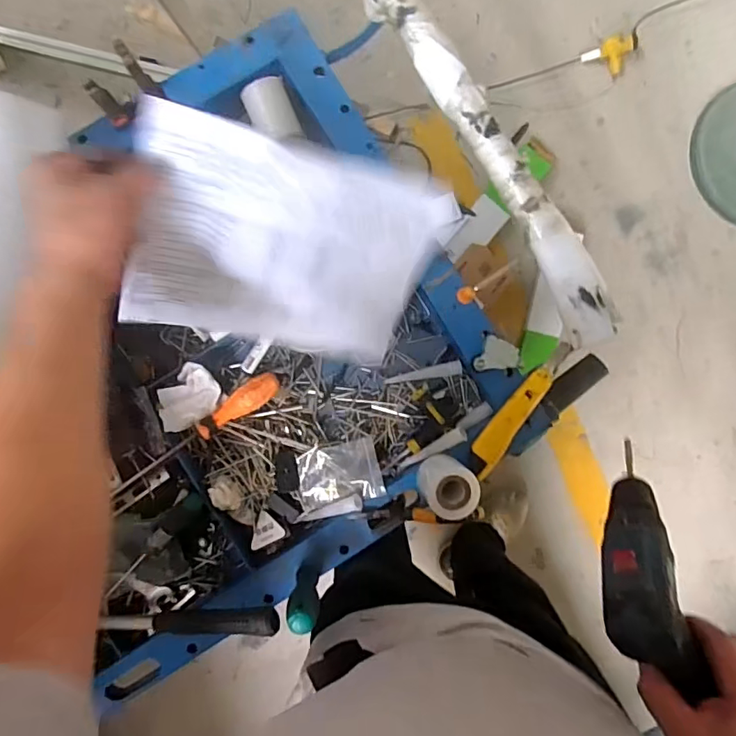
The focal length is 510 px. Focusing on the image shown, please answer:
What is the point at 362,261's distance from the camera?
0.540 meters

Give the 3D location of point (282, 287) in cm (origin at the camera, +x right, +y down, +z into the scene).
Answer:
(-9.2, -8.6, 54.6)

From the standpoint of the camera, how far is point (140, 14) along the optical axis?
4.462 ft

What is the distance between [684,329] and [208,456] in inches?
53.65

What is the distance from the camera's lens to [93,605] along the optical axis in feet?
1.110

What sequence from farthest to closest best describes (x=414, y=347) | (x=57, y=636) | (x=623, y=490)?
(x=414, y=347)
(x=623, y=490)
(x=57, y=636)

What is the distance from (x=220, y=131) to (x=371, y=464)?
1.252 ft

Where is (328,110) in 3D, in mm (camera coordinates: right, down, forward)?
(-47, -304, 607)

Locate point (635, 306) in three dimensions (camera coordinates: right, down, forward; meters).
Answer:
(0.748, -0.172, 1.430)

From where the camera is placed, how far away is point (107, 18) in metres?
1.341

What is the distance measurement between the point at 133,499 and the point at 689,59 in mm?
1842

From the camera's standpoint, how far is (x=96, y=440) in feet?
1.192

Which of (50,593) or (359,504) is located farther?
(359,504)

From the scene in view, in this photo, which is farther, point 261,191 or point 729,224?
point 729,224

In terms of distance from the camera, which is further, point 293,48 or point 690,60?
point 690,60

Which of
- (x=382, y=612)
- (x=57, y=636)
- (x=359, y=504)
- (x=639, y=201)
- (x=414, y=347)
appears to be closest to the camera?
(x=57, y=636)

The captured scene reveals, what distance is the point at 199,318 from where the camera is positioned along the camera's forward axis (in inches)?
21.43

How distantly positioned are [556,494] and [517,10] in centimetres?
133.9

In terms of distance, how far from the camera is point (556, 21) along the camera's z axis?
1438 mm

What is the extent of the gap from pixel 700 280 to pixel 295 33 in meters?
1.323

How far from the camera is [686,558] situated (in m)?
1.425

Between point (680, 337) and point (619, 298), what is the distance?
0.205m

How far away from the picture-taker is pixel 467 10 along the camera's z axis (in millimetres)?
1415
